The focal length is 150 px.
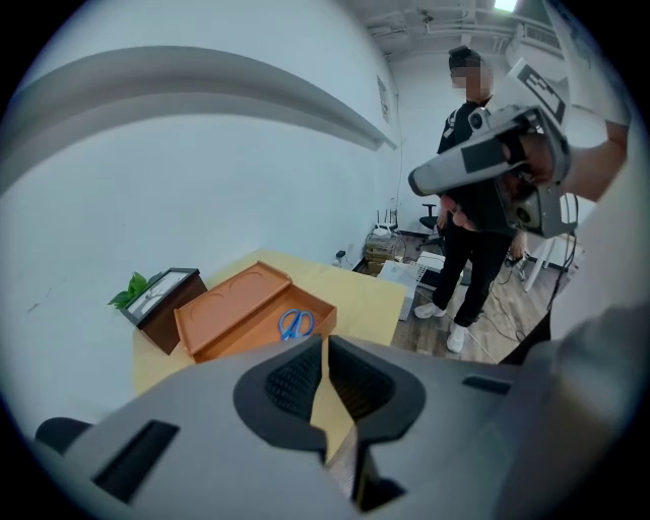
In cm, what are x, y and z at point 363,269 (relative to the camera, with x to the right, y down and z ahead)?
(45.5, 11.4, 183.6)

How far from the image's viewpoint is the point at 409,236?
2.58 m

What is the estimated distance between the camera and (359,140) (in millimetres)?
1276

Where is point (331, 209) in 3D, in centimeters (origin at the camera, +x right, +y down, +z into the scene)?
(4.4, -38.6, 112.8)

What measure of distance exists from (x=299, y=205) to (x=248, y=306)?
696 mm

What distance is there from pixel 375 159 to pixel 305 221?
1535 millimetres

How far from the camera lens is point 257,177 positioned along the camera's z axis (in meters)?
0.59

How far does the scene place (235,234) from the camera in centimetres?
57.4

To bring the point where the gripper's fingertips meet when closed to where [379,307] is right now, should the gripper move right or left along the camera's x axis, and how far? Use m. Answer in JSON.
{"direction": "right", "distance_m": 0.116}

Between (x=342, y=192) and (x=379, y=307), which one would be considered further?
(x=342, y=192)

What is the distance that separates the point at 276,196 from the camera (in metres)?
0.70

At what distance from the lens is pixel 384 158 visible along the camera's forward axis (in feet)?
6.25

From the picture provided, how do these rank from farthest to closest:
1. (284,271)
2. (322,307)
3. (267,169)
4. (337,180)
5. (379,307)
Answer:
(337,180)
(267,169)
(284,271)
(379,307)
(322,307)

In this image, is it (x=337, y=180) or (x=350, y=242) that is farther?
(x=350, y=242)

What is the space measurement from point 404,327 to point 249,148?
1466 millimetres

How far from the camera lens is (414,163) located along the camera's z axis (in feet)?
6.65

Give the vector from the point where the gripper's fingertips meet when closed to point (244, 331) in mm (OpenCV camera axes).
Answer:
(-173, 91, 163)

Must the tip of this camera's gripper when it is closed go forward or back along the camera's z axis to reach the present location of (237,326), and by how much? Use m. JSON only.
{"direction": "forward", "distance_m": 0.145}

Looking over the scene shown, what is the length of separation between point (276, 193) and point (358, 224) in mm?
1065

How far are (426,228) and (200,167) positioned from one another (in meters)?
2.96

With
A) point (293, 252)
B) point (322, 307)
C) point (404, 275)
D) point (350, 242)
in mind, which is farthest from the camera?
point (350, 242)

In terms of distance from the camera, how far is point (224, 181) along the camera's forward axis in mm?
485

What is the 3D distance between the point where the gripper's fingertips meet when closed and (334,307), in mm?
172

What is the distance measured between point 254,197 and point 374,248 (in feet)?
4.72

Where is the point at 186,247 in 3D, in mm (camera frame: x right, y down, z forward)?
(-488, -46, 426)

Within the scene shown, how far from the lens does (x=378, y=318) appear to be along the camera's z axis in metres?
0.31

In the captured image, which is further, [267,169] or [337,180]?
[337,180]
